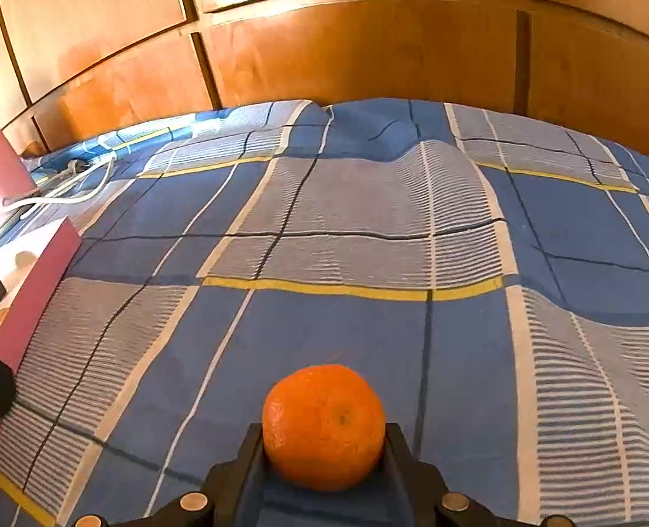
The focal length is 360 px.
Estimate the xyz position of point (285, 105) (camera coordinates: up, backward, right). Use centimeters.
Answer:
(18.6, -38.9, -4.4)

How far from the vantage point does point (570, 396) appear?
10.9 cm

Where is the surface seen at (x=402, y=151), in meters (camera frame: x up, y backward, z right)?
(0.096, -0.286, 0.064)

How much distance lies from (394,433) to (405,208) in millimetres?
160

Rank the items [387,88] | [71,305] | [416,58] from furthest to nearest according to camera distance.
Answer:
[387,88] → [416,58] → [71,305]

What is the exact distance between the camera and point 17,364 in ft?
0.55

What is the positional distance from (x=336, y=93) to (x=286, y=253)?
296 mm

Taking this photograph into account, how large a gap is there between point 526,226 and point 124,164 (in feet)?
1.47

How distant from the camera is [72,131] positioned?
0.49 meters

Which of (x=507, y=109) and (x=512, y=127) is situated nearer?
(x=512, y=127)

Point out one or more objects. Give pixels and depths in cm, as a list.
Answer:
- mandarin (325,427): 9.4 cm

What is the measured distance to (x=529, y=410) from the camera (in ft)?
0.37

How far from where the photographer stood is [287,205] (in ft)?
0.84

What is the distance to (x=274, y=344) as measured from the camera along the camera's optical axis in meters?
0.16

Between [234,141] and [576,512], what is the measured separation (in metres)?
0.38

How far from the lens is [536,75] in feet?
1.11

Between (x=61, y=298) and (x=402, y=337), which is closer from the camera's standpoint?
(x=402, y=337)

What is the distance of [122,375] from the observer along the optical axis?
0.506 feet
